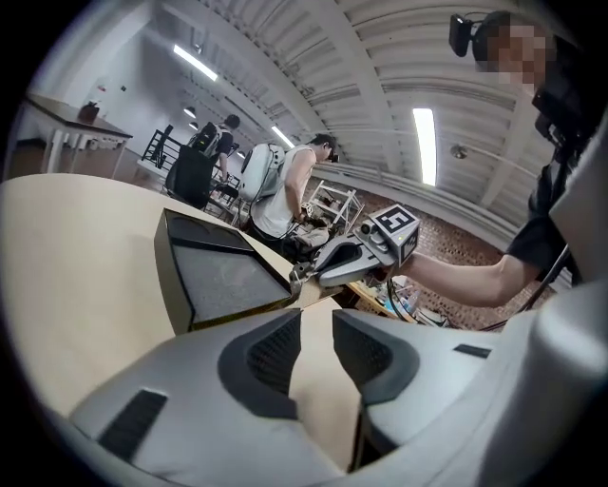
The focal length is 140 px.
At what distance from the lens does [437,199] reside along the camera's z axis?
191.6 centimetres

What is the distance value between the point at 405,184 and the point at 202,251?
3.048 meters

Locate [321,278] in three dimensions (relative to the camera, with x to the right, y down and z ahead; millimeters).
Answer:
(15, 56, 201)

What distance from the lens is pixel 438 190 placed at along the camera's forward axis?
1.838 metres

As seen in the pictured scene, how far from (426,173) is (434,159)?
0.330m

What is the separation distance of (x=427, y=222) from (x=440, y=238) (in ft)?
1.290

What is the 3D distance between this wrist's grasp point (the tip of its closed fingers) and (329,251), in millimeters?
138

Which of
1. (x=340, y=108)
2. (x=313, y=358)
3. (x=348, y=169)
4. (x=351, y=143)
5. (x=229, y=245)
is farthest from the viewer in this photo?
(x=348, y=169)

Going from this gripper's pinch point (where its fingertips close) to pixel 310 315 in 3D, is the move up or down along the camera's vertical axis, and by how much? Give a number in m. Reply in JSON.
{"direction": "down", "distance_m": 0.156}

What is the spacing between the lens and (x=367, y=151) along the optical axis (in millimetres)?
2527

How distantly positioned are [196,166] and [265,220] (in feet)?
2.568

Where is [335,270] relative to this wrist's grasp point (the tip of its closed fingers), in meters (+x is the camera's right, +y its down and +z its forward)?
(0.028, -0.007, 0.097)

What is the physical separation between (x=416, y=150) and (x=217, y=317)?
9.462ft

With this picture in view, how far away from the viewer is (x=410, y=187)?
2243mm

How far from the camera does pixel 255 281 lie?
253 mm

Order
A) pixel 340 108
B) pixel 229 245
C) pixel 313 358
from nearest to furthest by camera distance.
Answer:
pixel 313 358 < pixel 229 245 < pixel 340 108

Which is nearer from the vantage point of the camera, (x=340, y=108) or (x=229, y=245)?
(x=229, y=245)

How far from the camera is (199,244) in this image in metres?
0.220

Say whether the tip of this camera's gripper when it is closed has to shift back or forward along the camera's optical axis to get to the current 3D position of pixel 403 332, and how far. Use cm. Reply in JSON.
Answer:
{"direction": "back", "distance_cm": 5.5}

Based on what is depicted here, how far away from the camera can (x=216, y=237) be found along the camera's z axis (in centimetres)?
27.3

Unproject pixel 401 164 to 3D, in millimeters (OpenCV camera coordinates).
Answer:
(1692, -1418, 2259)

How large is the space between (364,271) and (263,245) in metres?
0.586

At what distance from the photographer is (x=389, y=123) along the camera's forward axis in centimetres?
157.1

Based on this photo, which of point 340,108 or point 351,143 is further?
point 351,143

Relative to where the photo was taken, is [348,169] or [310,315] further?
[348,169]

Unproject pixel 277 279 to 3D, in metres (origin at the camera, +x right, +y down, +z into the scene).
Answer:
(-0.073, 0.087, 0.299)

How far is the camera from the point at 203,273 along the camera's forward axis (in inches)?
7.04
